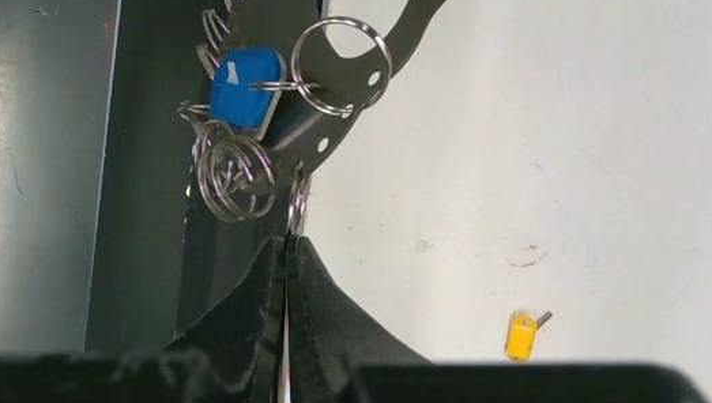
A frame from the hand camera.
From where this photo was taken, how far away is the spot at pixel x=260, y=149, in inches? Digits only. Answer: 5.9
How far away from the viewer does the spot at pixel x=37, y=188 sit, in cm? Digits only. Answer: 41.3
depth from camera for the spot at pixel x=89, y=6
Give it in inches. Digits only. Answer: 16.2
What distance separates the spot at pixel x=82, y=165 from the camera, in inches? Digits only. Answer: 16.7
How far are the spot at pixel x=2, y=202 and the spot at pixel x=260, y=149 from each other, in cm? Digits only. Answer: 34.7
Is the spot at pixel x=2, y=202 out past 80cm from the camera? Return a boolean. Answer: false
